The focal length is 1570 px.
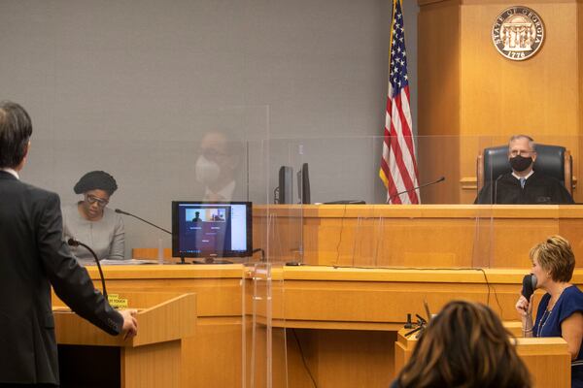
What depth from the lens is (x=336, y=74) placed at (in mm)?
15100

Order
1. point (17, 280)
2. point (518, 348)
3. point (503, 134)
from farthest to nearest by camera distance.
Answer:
point (503, 134), point (518, 348), point (17, 280)

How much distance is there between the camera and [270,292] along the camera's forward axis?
8412 millimetres

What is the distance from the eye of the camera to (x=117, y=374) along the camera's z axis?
6.57 meters

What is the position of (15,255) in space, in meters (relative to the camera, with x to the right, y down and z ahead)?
(-0.86, 0.19, 4.90)

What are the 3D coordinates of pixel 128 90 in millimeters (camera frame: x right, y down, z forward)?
(-1518, -965, 14665)

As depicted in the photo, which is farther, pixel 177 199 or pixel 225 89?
pixel 225 89

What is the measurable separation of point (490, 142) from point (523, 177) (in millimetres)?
287

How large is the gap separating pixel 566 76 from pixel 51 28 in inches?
187

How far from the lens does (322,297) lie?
9064 mm

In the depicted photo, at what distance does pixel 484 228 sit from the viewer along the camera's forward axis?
9.34 meters

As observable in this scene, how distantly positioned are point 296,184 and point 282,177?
0.58ft

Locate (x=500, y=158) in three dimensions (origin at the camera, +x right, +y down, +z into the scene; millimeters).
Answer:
(1243, -211, 9336)

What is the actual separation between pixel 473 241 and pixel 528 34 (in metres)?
5.16

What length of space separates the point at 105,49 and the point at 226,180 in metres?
6.46

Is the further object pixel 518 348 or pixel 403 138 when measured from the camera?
pixel 403 138

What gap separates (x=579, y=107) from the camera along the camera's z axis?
46.2 feet

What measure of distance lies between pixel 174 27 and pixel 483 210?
613 centimetres

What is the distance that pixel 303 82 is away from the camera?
594 inches

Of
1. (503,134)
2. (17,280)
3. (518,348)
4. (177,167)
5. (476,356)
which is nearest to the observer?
(476,356)

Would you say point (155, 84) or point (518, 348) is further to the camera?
point (155, 84)

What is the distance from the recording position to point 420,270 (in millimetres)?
9262

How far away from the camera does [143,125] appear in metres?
9.34
